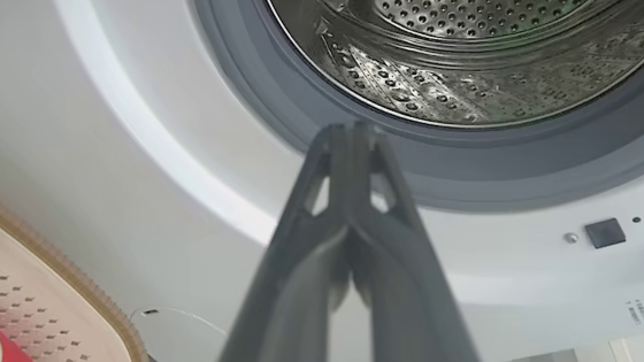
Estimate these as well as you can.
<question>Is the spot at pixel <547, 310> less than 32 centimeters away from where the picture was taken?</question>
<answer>no</answer>
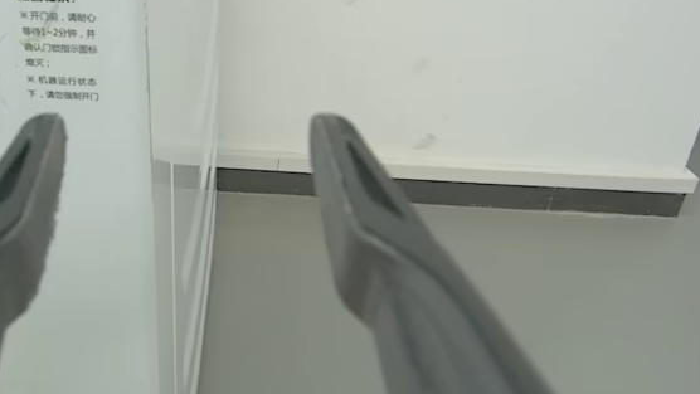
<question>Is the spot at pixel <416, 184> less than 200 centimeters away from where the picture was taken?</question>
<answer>yes</answer>
